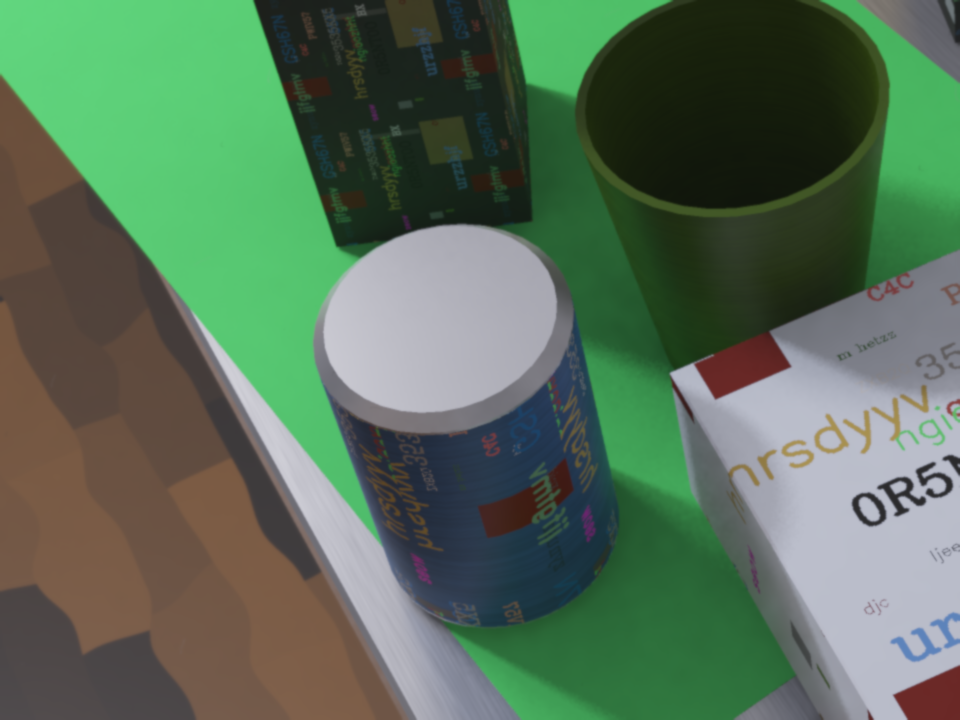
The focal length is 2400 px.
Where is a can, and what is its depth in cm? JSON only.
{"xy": [471, 423], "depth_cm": 64.6}
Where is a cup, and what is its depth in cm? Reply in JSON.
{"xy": [733, 145], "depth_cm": 76.7}
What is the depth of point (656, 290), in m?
0.728
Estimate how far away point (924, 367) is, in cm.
68.5
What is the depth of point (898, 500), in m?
0.660
